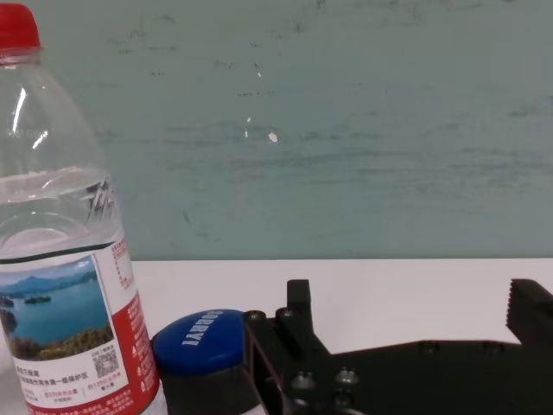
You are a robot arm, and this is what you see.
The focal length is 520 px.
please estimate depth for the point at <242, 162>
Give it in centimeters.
About 51.4 centimeters
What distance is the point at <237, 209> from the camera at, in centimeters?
About 53.3 centimeters
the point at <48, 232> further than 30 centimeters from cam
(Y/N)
N
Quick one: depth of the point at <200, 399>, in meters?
About 0.294 meters
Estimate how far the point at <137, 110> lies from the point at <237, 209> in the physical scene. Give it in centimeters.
About 14.0 centimeters
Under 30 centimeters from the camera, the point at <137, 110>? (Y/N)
N
